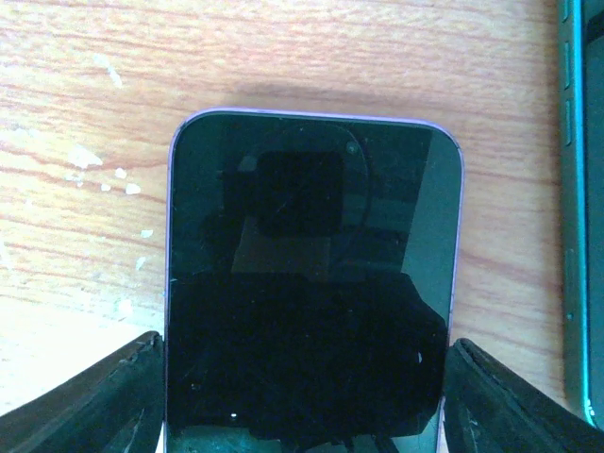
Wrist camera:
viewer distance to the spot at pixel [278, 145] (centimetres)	8.7
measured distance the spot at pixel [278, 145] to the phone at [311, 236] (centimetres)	2.3
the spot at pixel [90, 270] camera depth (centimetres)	10.5
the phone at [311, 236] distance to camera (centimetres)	8.8
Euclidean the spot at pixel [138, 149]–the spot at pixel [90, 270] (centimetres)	3.7
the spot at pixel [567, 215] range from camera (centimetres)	9.6
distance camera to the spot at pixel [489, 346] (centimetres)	10.2
